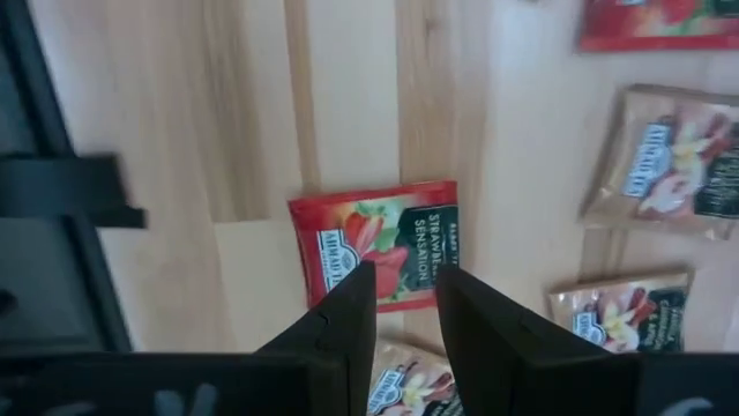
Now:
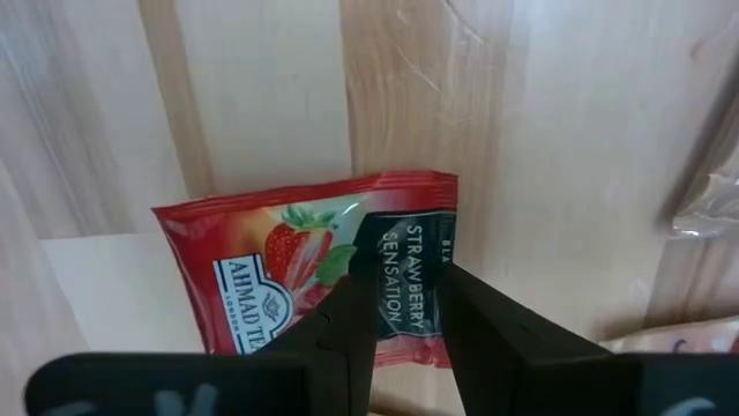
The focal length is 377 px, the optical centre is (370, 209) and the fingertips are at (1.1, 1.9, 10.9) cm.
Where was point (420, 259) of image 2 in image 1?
[438, 237]
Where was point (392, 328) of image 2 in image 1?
[420, 285]
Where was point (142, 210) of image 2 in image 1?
[277, 204]
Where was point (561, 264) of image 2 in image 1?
[522, 242]
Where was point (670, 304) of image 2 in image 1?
[592, 270]
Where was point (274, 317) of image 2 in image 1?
[348, 267]
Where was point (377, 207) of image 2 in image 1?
[411, 204]
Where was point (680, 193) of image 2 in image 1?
[587, 200]
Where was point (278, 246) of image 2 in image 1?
[353, 225]
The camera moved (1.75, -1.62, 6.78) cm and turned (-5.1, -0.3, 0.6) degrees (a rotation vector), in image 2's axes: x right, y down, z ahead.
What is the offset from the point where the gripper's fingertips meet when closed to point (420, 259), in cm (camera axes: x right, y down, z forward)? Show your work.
In image 1: (438, 237)
Lens distortion: small
With the camera's turn undone = (438, 237) rotated by (5.1, 0.3, -0.6) degrees = (440, 203)
Parallax in y = 203 - 259 = -56 px
Pixels from centre = 203 - 209 = -6 px
Depth = (focal length · move down - pixels from centre · move ahead) / parallax = (377 · (-1.62) - (-6) · 6.78) / (-56) = (-610.74 - (-40.68)) / (-56) = -570.06 / (-56) = 10.2 cm
Right of the camera = (x - centre x) · depth / focal length = (420 - 370) · 10.2 / 377 = 1.4 cm
Down from the camera = (y - centre y) · depth / focal length = (259 - 209) · 10.2 / 377 = 1.4 cm
Offset = (right, down, depth) - fingertips = (1.4, 1.4, 10.2) - (1.1, 1.9, 10.9) = (0.3, -0.5, -0.7) cm
Between the fingers? yes
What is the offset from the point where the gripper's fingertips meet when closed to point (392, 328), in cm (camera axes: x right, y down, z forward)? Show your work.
In image 1: (420, 285)
Lens distortion: small
With the camera's turn undone = (420, 285) rotated by (5.1, 0.3, -0.6) degrees = (422, 250)
Parallax in y = 250 - 328 = -78 px
Pixels from centre = 250 - 209 = 41 px
Depth = (focal length · move down - pixels from centre · move ahead) / parallax = (377 · (-1.62) - 41 · 6.78) / (-78) = (-610.74 - 277.98) / (-78) = -888.72 / (-78) = 11.4 cm
Right of the camera = (x - centre x) · depth / focal length = (392 - 370) · 11.4 / 377 = 0.7 cm
Down from the camera = (y - centre y) · depth / focal length = (328 - 209) · 11.4 / 377 = 3.6 cm
Offset = (right, down, depth) - fingertips = (0.7, 3.6, 11.4) - (1.1, 1.9, 10.9) = (-0.4, 1.7, 0.5) cm
Between the fingers? no
